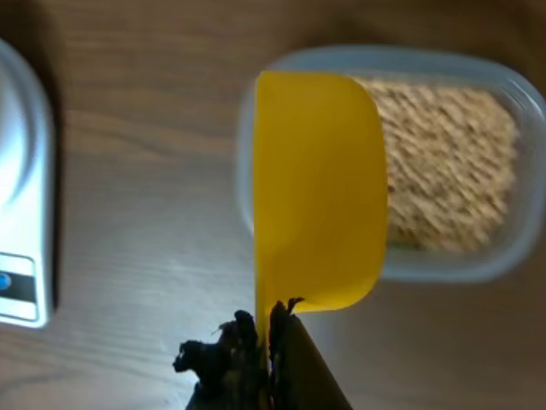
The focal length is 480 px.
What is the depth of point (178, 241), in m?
0.354
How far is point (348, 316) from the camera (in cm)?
34.5
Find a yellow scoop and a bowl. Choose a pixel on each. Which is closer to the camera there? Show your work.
Yellow scoop: pixel (320, 174), depth ~ 11.0 cm
Bowl: pixel (405, 63), depth ~ 24.9 cm
Comparison: 11.0 < 24.9
Closer to the camera: yellow scoop
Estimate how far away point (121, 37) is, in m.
0.334
